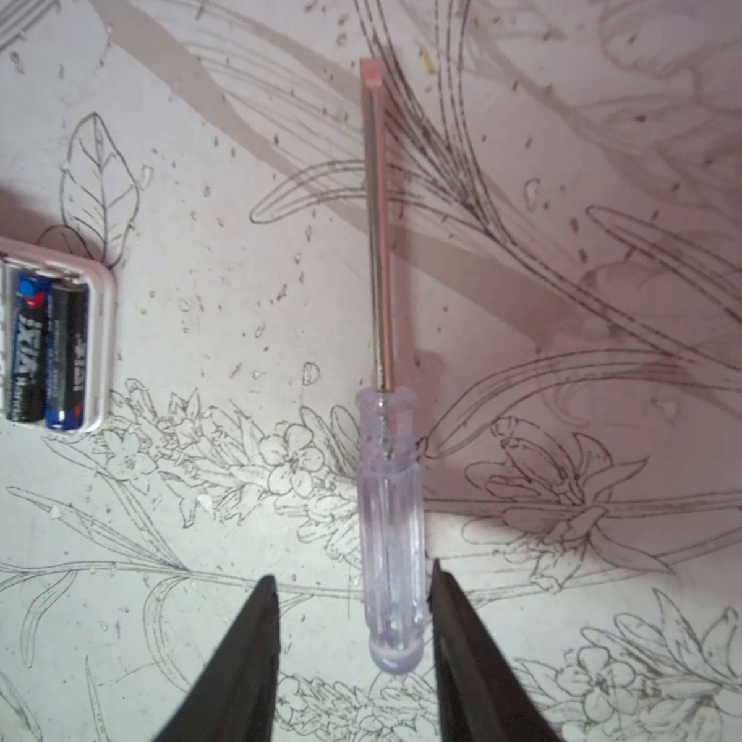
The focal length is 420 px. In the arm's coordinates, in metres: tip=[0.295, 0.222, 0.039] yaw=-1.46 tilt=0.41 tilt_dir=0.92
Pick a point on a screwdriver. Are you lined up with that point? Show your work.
Screwdriver: at (389, 514)
Spot straight below the gripper: (374, 537)
Offset right in the image ~ 0.005 m
Offset up in the image ~ 0.008 m
Image right, in the arm's axes = (cos(yaw), sin(yaw)) = (cos(-1.46), sin(-1.46)) = (0.111, -0.994)
Image up, in the arm's axes = (-sin(yaw), cos(yaw)) = (0.994, 0.111)
Move = offset right * image right + offset up * image up = 0.005 * (0.111, -0.994) + 0.008 * (0.994, 0.111) = (0.009, -0.004) m
Goal = tip + move = (0.295, 0.222) + (0.009, -0.004) = (0.304, 0.218) m
Distance to move = sqrt(0.009**2 + (-0.004)**2) = 0.010 m
Lined up (within 0.02 m)? 0.010 < 0.02, so yes
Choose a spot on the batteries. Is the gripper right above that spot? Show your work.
Batteries: at (47, 349)
Spot straight below the gripper: (374, 537)
Offset right in the image ~ -0.097 m
Offset up in the image ~ 0.047 m
Image right, in the arm's axes = (cos(yaw), sin(yaw)) = (cos(-1.46), sin(-1.46)) = (0.111, -0.994)
Image up, in the arm's axes = (-sin(yaw), cos(yaw)) = (0.994, 0.111)
Move = offset right * image right + offset up * image up = -0.097 * (0.111, -0.994) + 0.047 * (0.994, 0.111) = (0.036, 0.102) m
Goal = tip + move = (0.295, 0.222) + (0.036, 0.102) = (0.331, 0.324) m
Distance to move = sqrt(0.036**2 + 0.102**2) = 0.108 m
Lined up (within 0.02 m)? 0.108 >= 0.02, so no
